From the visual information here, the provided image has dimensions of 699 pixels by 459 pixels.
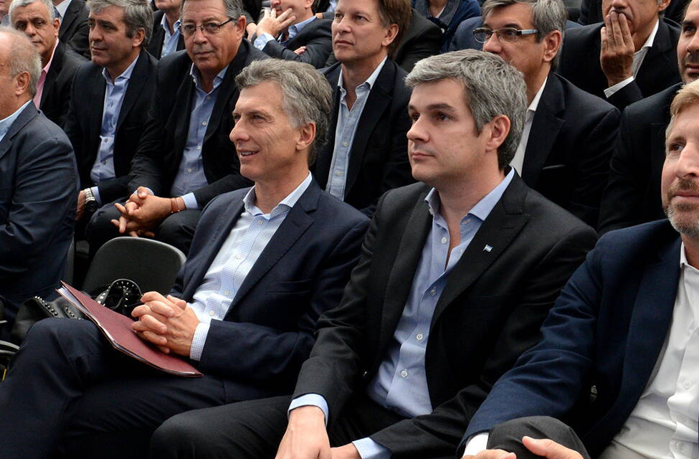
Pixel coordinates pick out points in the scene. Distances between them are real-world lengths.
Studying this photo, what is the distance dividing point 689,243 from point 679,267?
0.16ft

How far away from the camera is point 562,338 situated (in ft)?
5.89

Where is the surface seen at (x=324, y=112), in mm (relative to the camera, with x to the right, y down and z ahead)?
(-66, -296, 2484)

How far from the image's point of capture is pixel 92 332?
2.08 metres

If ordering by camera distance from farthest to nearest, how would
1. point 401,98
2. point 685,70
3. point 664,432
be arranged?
point 401,98 > point 685,70 > point 664,432

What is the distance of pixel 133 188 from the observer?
145 inches

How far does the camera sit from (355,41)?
3197mm

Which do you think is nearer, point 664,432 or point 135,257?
point 664,432

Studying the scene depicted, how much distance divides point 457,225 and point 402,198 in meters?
0.14

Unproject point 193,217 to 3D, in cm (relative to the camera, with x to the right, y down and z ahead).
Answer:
(-55, -4, 336)

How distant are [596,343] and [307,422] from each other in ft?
1.82

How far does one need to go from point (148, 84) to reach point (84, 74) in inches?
12.9

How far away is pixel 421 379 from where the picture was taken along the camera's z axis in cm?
201

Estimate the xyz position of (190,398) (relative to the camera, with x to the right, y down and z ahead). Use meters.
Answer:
(-0.35, 0.37, 2.10)

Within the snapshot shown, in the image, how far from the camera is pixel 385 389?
207 centimetres

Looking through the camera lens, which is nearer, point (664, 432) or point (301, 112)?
point (664, 432)

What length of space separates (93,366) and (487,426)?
88 centimetres

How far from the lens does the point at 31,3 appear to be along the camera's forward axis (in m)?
4.23

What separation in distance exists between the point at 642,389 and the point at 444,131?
65cm

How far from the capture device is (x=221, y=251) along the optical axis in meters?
2.44

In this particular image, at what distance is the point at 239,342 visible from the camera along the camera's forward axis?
2143 mm

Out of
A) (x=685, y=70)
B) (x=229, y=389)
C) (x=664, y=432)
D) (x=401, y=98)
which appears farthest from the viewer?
(x=401, y=98)

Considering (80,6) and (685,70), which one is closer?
(685,70)
